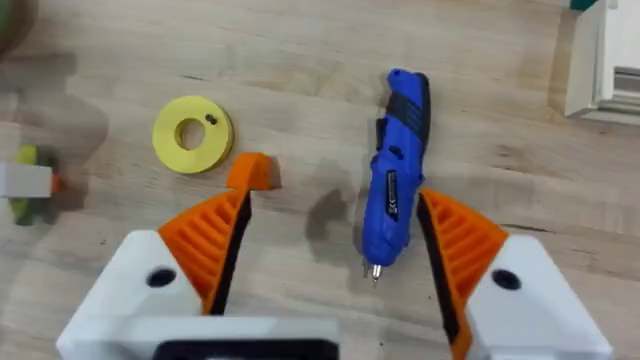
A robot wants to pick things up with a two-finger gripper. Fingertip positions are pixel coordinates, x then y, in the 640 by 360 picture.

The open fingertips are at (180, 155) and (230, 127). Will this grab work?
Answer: No

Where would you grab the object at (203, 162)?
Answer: [[195, 134], [213, 93]]

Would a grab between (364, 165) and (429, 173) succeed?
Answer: Yes

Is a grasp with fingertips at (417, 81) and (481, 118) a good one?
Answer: No

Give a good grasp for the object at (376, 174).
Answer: [[360, 163], [433, 173]]

